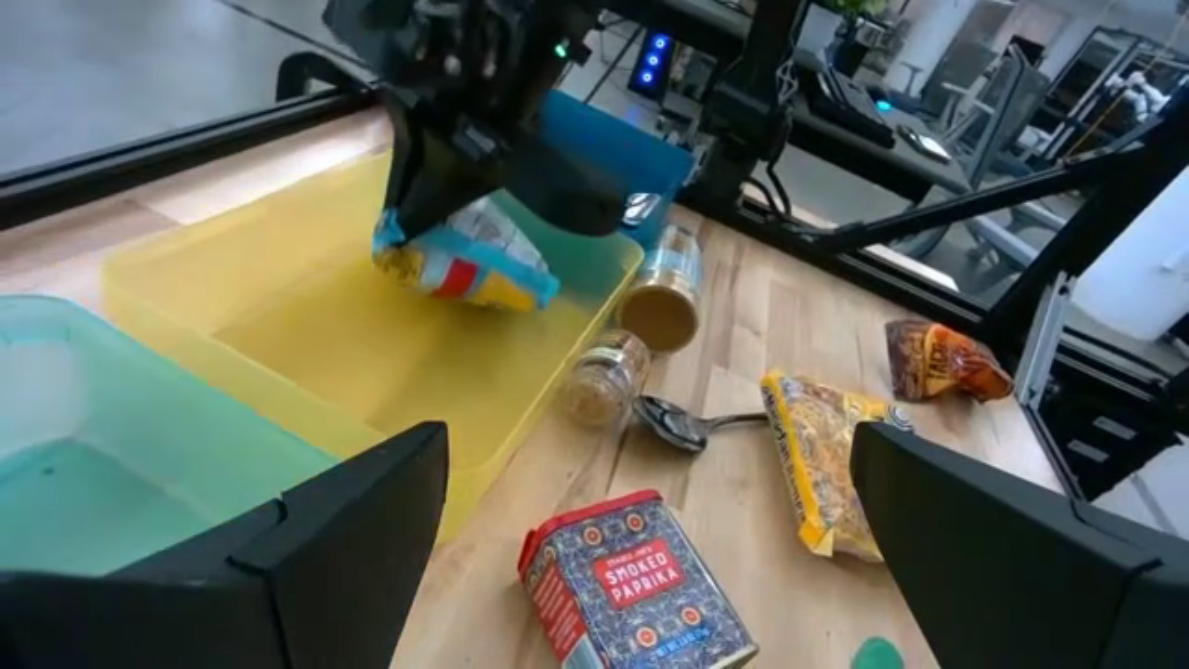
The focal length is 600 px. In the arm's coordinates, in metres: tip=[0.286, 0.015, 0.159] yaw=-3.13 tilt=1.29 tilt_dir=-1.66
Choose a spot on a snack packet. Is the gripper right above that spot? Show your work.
Snack packet: pixel (465, 266)
Spot straight below the gripper: below the picture
Gap right in the picture ≈ -0.052 m
Gap up in the picture ≈ 0.228 m
Picture right, in the arm's axes = (cos(yaw), sin(yaw)) = (cos(-3.13), sin(-3.13)) = (-1.000, -0.012)
Picture up, in the arm's axes = (-sin(yaw), cos(yaw)) = (0.012, -1.000)
Move = gap right × picture right + gap up × picture up = -0.052 × (-1.000, -0.012) + 0.228 × (0.012, -1.000) = (0.055, -0.227) m
New position = tip + move = (0.286, 0.015) + (0.055, -0.227) = (0.341, -0.212) m
Distance to move = √(0.055² + (-0.227)²) = 0.234 m
Lined up (within 0.02 m)? 0.234 ≥ 0.02, so no
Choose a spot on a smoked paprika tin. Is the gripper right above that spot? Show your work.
Smoked paprika tin: pixel (632, 580)
Spot straight below the gripper: below the picture
Gap right in the picture ≈ 0.050 m
Gap up in the picture ≈ 0.059 m
Picture right, in the arm's axes = (cos(yaw), sin(yaw)) = (cos(-3.13), sin(-3.13)) = (-1.000, -0.012)
Picture up, in the arm's axes = (-sin(yaw), cos(yaw)) = (0.012, -1.000)
Move = gap right × picture right + gap up × picture up = 0.050 × (-1.000, -0.012) + 0.059 × (0.012, -1.000) = (-0.049, -0.060) m
New position = tip + move = (0.286, 0.015) + (-0.049, -0.060) = (0.237, -0.045) m
Distance to move = √((-0.049)² + (-0.060)²) = 0.077 m
Lined up (within 0.02 m)? 0.077 ≥ 0.02, so no
